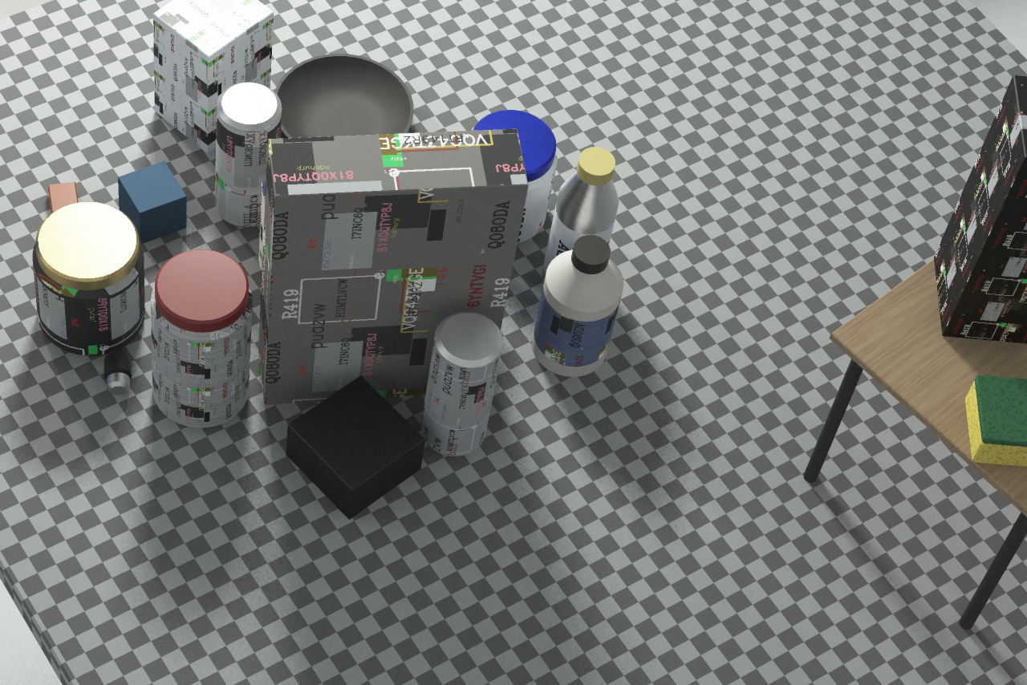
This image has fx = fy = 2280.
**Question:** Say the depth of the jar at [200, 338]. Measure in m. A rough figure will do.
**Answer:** 1.7 metres

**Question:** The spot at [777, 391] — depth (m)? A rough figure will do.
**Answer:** 1.9 metres

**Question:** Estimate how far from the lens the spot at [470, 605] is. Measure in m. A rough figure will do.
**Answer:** 1.8 metres

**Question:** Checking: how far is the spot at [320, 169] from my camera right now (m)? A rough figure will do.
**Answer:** 1.7 metres

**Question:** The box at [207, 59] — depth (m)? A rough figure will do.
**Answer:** 1.9 metres

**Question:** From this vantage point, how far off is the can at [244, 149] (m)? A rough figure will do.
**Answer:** 1.9 metres

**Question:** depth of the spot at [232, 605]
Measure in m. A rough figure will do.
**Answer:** 1.7 metres

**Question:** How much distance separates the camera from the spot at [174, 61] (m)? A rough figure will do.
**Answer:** 1.9 metres

